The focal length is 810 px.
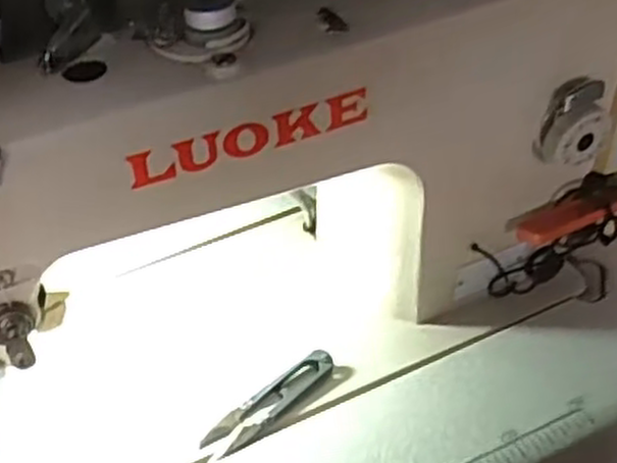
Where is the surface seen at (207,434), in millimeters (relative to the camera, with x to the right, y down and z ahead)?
(-62, 126, 491)

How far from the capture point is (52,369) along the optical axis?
544 mm

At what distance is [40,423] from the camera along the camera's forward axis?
500 mm

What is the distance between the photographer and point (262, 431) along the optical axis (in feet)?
1.605

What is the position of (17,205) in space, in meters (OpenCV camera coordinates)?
(-0.134, -0.012, 0.365)

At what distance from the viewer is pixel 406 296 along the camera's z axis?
1.780 ft

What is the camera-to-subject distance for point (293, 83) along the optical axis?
15.90 inches

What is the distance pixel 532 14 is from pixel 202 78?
18.5 cm

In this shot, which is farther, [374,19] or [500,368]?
[500,368]

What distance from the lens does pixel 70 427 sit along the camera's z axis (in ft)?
1.641

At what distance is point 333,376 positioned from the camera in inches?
20.65

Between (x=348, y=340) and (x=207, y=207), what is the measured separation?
7.19 inches

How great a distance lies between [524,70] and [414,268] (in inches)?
5.27

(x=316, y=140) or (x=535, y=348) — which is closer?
(x=316, y=140)

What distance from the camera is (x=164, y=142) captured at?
15.15 inches

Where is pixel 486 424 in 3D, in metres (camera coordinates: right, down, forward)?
(0.106, 0.117, 0.495)

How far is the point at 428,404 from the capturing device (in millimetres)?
506

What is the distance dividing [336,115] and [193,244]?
0.816 ft

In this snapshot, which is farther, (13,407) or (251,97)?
(13,407)

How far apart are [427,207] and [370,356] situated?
10.8 cm

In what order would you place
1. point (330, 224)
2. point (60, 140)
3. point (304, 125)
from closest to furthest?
point (60, 140)
point (304, 125)
point (330, 224)

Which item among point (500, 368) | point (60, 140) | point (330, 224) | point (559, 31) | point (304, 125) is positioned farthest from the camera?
point (330, 224)

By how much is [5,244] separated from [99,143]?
0.217 ft
